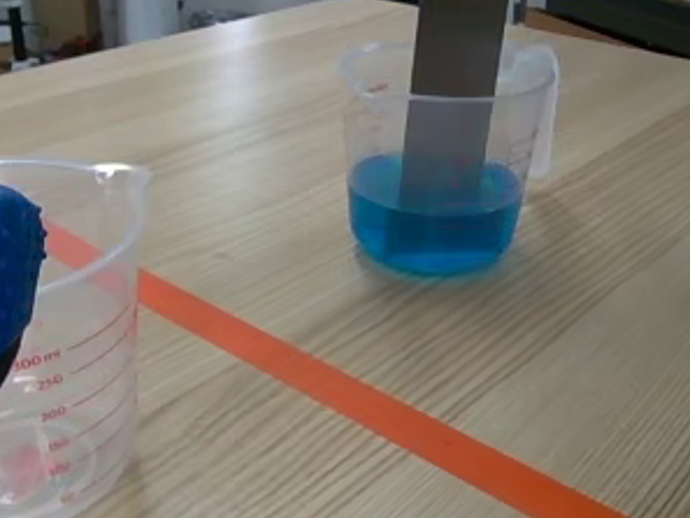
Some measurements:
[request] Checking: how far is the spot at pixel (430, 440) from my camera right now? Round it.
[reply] Maybe 30 centimeters.
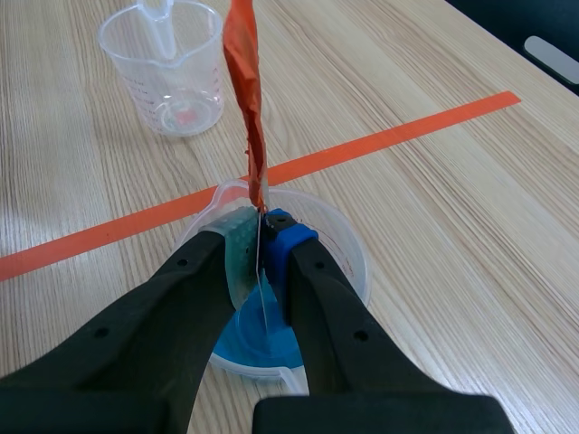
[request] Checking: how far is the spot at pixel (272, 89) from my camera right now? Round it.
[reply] Maybe 36 centimeters.
